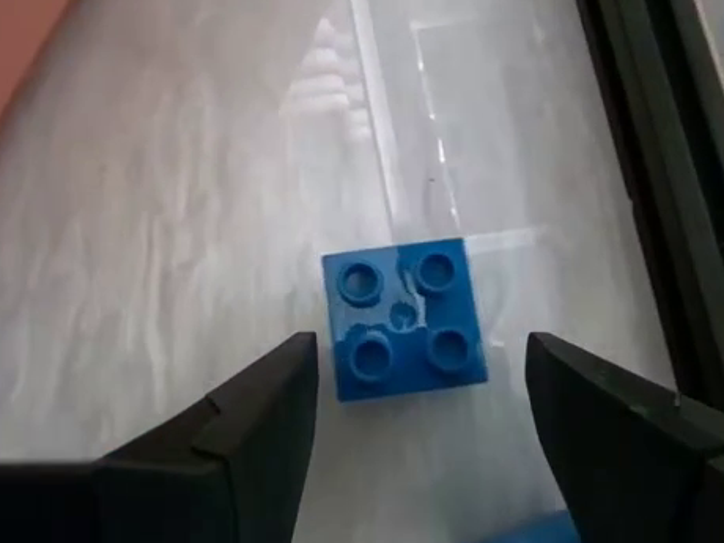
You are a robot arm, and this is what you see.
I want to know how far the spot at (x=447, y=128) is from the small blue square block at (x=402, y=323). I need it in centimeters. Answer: About 6.1 centimeters, straight-line.
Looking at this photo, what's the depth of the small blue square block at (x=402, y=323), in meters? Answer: It's roughly 0.107 meters from the lens.
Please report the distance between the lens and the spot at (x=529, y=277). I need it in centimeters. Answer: Its depth is about 12.9 centimeters.
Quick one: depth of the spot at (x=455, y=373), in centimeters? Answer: The camera is 10.4 centimeters from the spot at (x=455, y=373).
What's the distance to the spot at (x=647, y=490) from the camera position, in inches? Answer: About 2.6 inches.
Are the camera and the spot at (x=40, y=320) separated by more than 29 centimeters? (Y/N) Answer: N
